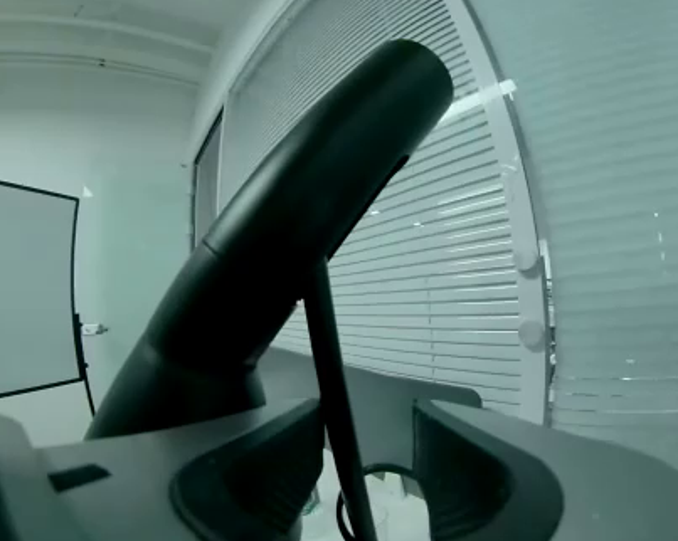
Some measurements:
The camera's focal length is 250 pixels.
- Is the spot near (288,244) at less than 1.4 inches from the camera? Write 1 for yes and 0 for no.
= 0
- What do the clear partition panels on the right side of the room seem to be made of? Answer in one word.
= Glass
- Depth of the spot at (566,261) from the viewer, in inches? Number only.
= 9.5
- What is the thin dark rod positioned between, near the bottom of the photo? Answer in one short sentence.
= The rod is between the two gripper jaws.
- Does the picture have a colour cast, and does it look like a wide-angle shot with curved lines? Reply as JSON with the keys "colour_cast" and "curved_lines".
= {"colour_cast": "greenish", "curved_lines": true}
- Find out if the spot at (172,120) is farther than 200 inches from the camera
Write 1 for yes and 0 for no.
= 0
